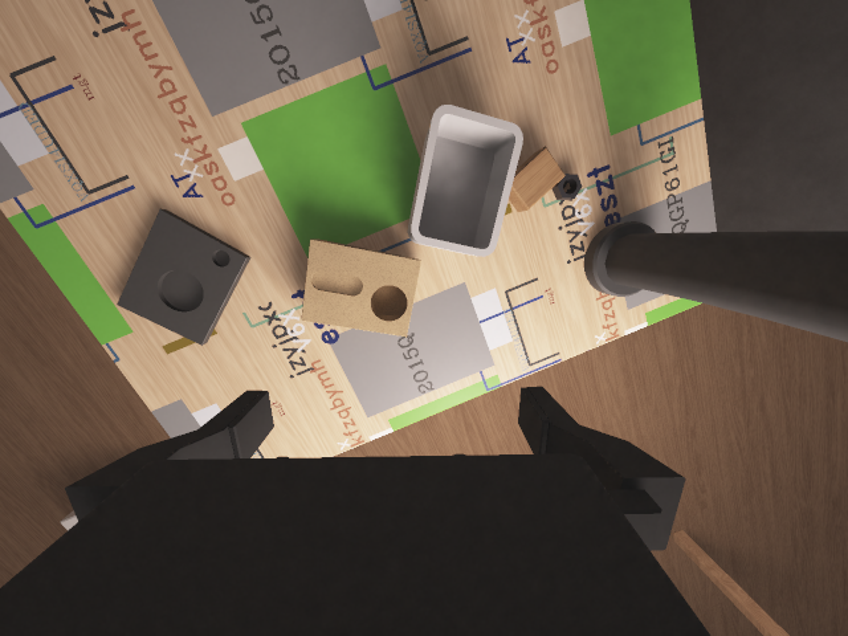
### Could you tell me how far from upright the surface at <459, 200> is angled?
90°

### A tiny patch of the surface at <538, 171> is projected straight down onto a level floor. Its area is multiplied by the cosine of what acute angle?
0°

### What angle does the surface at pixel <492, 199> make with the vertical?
0°

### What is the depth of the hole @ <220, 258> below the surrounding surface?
0.006 metres

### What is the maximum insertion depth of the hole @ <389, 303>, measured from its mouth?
0.026 metres

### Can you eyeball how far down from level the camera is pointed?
75°

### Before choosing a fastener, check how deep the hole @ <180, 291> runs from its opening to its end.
0.007 metres

